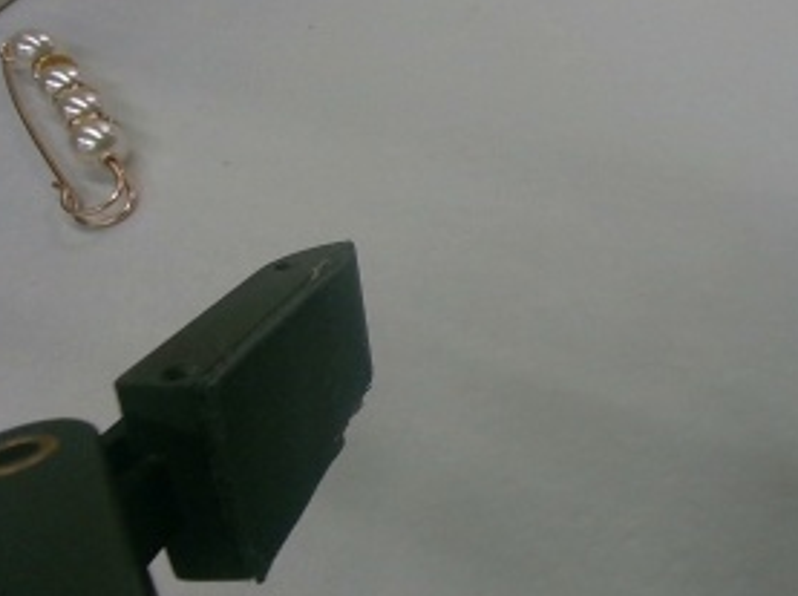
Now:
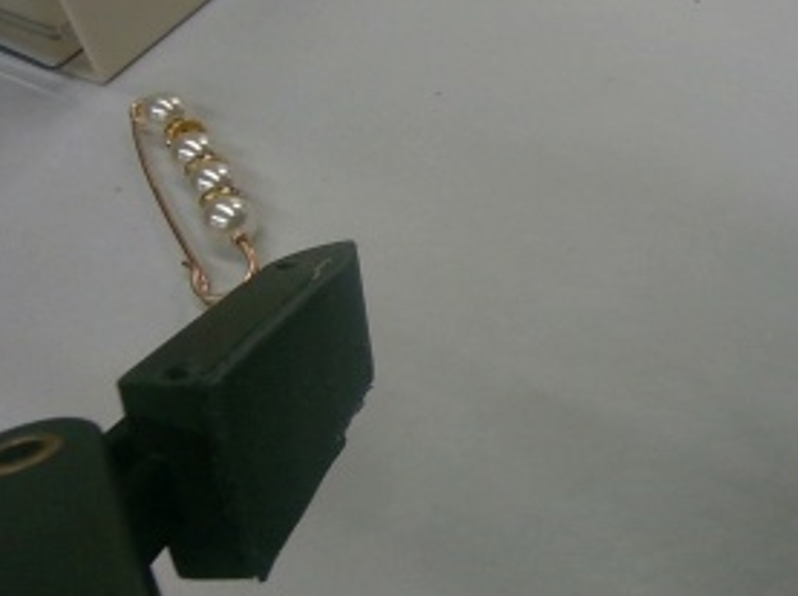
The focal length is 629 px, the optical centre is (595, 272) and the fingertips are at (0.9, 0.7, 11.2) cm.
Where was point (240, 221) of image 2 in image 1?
[108, 144]
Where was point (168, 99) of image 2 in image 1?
[36, 36]
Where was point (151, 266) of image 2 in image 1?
[23, 190]
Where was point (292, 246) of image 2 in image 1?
[166, 172]
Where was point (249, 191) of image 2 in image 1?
[119, 119]
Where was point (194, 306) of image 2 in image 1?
[66, 224]
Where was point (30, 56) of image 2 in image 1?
out of view
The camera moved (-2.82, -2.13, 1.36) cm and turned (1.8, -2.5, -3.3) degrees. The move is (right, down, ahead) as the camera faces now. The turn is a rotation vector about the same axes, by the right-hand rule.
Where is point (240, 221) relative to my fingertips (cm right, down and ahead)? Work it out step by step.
Match in image 1: (108, 144)
Lens distortion: small
With the camera's turn undone = (108, 144) rotated by (-1.8, 2.5, 3.3) degrees = (161, 142)
Shift in x = 161 − 240 = -79 px
Pixels from centre = 161 − 595 = -434 px
Depth = (focal length × move right − pixels from centre × move ahead) ÷ shift = (629 × (-2.82) − (-434) × 1.36) ÷ (-79) = (-1773.78 − (-590.24)) ÷ (-79) = -1183.54 ÷ (-79) = 15.0 cm
Right of the camera = (x − centre x) × depth ÷ focal length = (240 − 595) × 15.0 ÷ 629 = -8.5 cm
Down from the camera = (y − centre y) × depth ÷ focal length = (221 − 272) × 15.0 ÷ 629 = -1.2 cm
Offset = (right, down, depth) − fingertips = (-8.5, -1.2, 15.0) − (0.9, 0.7, 11.2) = (-9.4, -1.9, 3.8) cm
Would closing now pinch that exact spot? no
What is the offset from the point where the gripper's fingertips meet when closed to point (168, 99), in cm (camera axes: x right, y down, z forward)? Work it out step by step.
Match in image 1: (36, 36)
Lens distortion: small
With the camera's turn undone = (36, 36) rotated by (-1.8, 2.5, 3.3) degrees = (102, 37)
Shift in x = 102 − 168 = -66 px
Pixels from centre = 102 − 595 = -493 px
Depth = (focal length × move right − pixels from centre × move ahead) ÷ shift = (629 × (-2.82) − (-493) × 1.36) ÷ (-66) = (-1773.78 − (-670.48)) ÷ (-66) = -1103.3 ÷ (-66) = 16.7 cm
Right of the camera ≈ -11.5 cm
Down from the camera ≈ -4.7 cm
Offset = (right, down, depth) − fingertips = (-11.5, -4.7, 16.7) − (0.9, 0.7, 11.2) = (-12.4, -5.4, 5.5) cm
Would closing now pinch that exact spot? no
